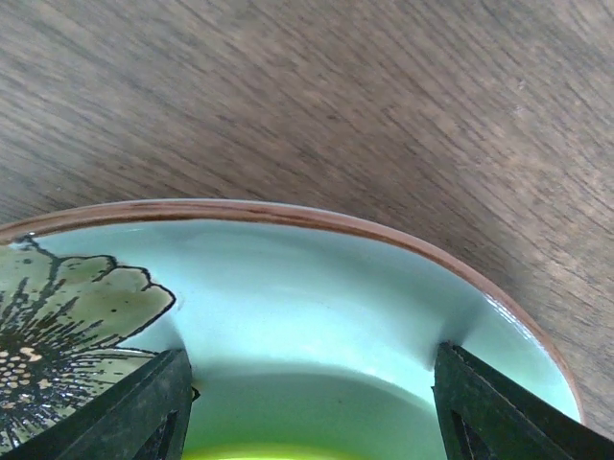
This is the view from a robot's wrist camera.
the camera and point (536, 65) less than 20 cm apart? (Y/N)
Y.

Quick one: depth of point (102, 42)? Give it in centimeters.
7.2 cm.

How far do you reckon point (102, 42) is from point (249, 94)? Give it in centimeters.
2.9 cm.

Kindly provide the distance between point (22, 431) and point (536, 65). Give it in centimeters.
15.3 cm.

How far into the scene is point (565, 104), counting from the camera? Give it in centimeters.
8.4 cm.

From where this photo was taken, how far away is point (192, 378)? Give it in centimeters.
9.3 cm.

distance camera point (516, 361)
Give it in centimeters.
9.1 cm.

